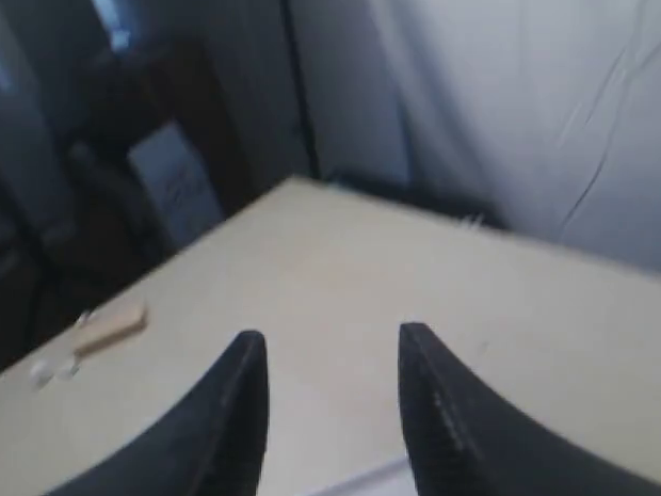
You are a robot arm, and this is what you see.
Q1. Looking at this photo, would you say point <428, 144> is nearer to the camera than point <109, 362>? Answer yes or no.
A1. No.

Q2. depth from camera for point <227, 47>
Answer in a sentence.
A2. The depth is 75.1 inches.

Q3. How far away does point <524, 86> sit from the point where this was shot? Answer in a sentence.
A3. The camera is 31.2 inches from point <524, 86>.

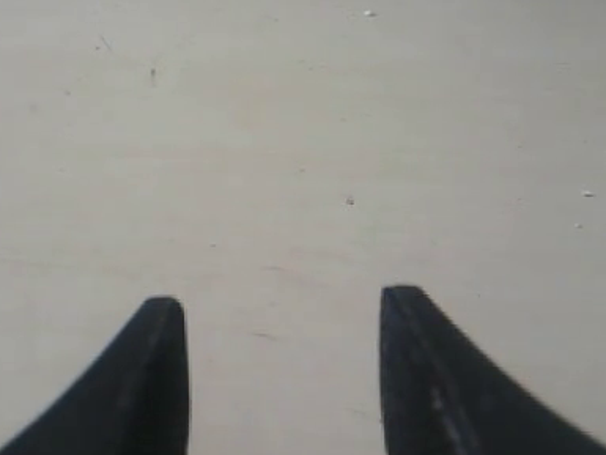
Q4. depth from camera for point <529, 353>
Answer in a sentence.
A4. The depth is 13.4 inches.

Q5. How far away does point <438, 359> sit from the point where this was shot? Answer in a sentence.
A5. The camera is 3.7 inches from point <438, 359>.

